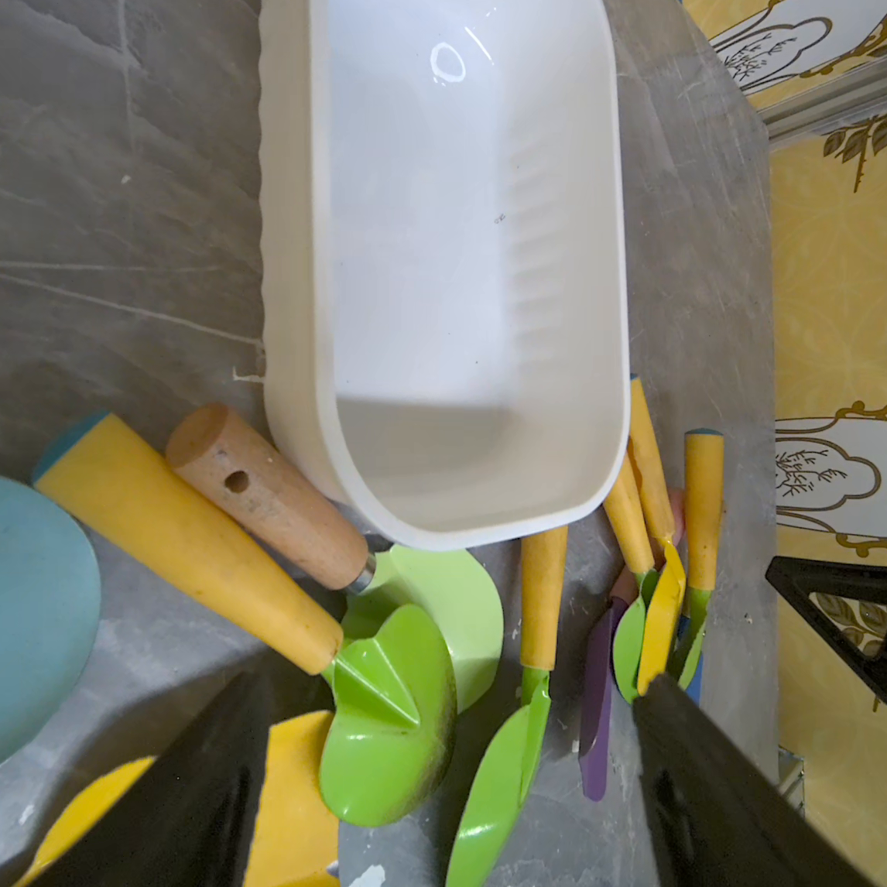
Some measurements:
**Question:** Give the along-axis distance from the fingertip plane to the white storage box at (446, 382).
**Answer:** approx. 16.6 cm

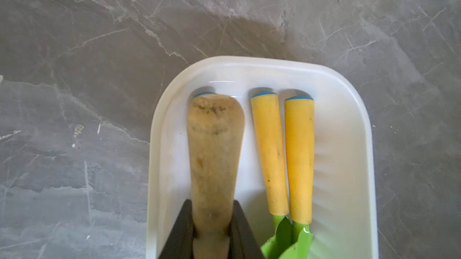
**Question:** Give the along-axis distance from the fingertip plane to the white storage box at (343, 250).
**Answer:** approx. 2.1 cm

